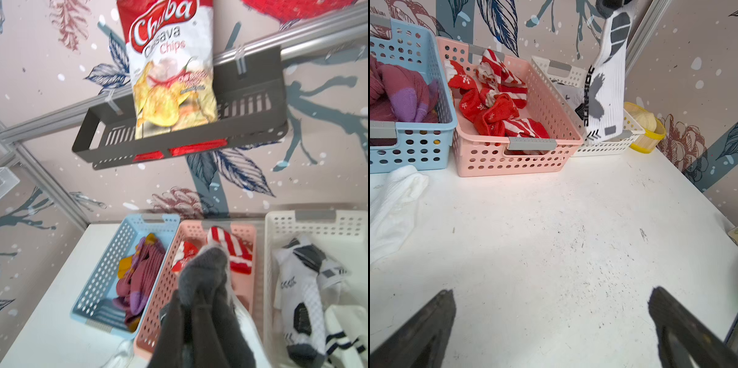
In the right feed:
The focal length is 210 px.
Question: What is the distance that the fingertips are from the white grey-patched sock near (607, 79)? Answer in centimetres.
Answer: 34.0cm

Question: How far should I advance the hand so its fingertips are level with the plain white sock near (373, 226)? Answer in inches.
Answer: 4.2in

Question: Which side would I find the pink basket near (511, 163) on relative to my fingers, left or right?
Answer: Left

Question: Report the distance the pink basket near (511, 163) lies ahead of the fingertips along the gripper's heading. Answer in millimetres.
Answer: 248mm

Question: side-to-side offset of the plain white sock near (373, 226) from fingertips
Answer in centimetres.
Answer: 18.1cm to the left

